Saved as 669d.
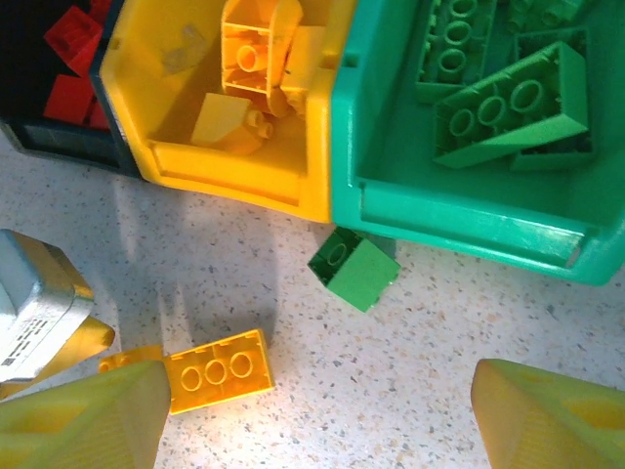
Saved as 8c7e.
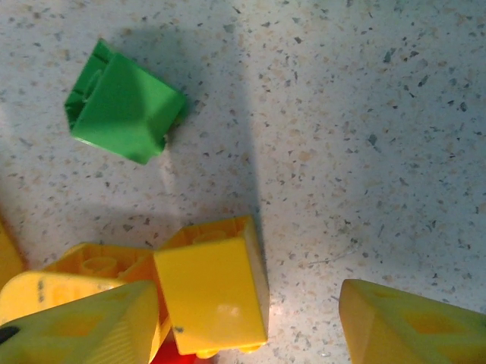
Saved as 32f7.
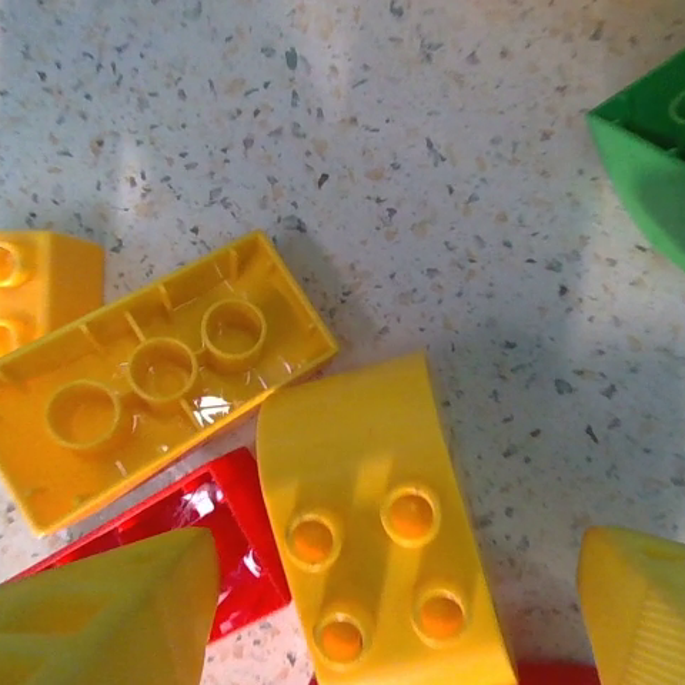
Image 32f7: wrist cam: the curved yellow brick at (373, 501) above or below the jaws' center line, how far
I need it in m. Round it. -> Up 0.01 metres
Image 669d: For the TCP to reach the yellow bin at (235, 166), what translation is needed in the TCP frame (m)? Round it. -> Left 0.04 metres, then up 0.02 metres, then forward 0.13 metres
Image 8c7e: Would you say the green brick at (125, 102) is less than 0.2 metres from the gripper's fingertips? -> Yes
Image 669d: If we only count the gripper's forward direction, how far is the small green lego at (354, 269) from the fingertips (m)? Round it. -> ~0.09 metres
